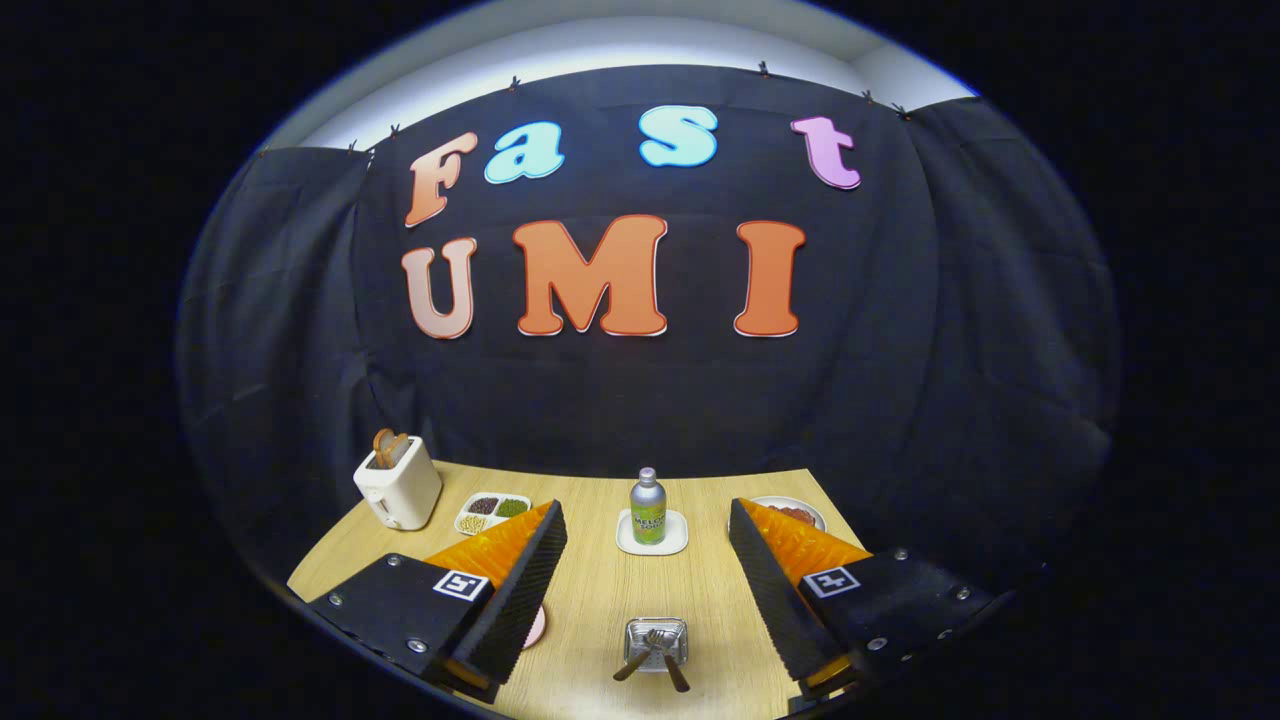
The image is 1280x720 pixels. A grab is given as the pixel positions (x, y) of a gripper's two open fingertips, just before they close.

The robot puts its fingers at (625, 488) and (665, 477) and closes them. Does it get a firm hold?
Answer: Yes

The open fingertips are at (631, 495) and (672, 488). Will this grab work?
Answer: No

